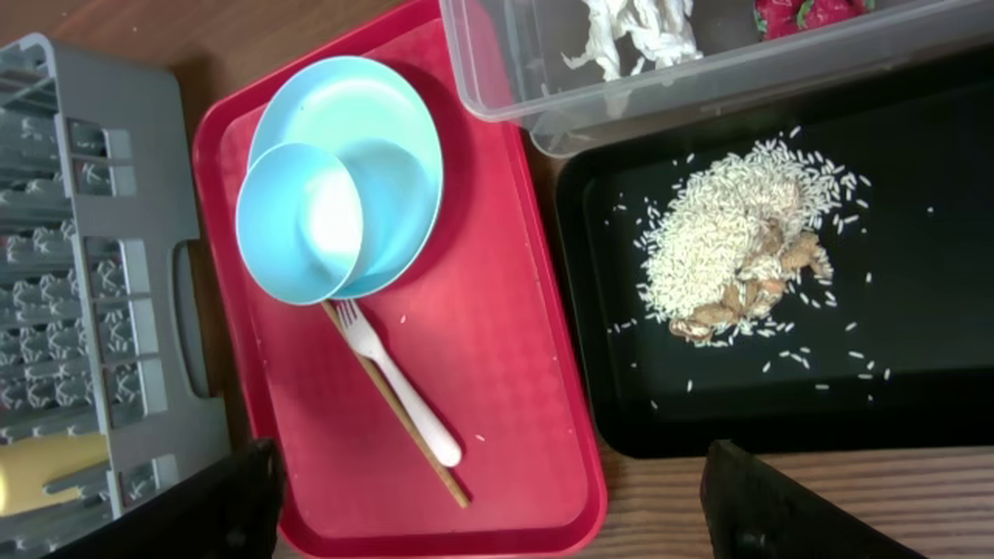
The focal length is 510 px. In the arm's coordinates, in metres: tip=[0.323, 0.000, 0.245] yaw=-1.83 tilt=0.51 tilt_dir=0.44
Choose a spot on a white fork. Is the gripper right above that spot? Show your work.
White fork: pixel (361, 334)
Going straight down, the gripper lands at: (625, 317)
Gap right in the picture ≈ -0.203 m
Gap up in the picture ≈ -0.024 m
Picture right, in the arm's axes = (cos(yaw), sin(yaw)) = (cos(-1.83), sin(-1.83)) = (-0.256, -0.967)
Picture up, in the arm's axes = (-sin(yaw), cos(yaw)) = (0.967, -0.256)
Move = gap right * picture right + gap up * picture up = -0.203 * (-0.256, -0.967) + (-0.024) * (0.967, -0.256) = (0.029, 0.202) m
New position = tip + move = (0.323, 0.000) + (0.029, 0.202) = (0.352, 0.202) m
Distance to move = sqrt(0.029^2 + 0.202^2) = 0.204 m
Lined up (within 0.02 m)? 0.204 >= 0.02, so no
